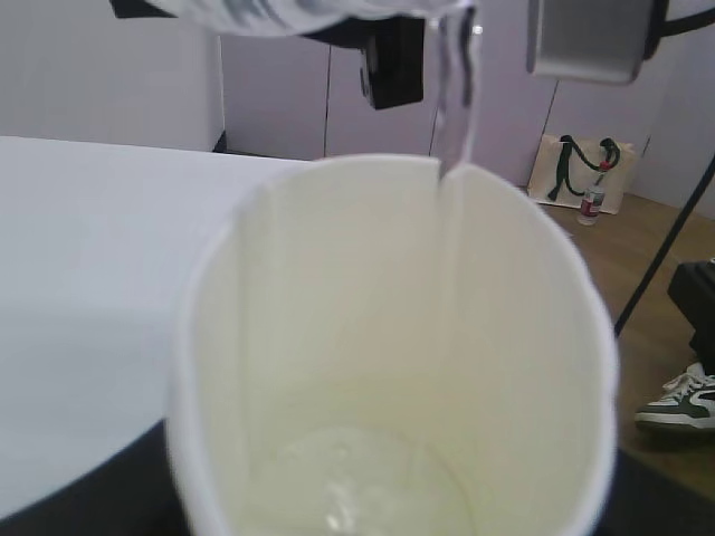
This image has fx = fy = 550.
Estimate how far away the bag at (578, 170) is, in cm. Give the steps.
Real size: about 37.1 cm
Edge pixels: (534, 164), (630, 179)
Apparent size = sqrt((630 - 534)^2 + (179 - 164)^2) = 97 px
Depth = focal length * real size / apparent size = 550 * 37.1 / 97 = 210.4 cm
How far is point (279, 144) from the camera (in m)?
1.992
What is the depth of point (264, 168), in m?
0.461
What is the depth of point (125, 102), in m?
1.056
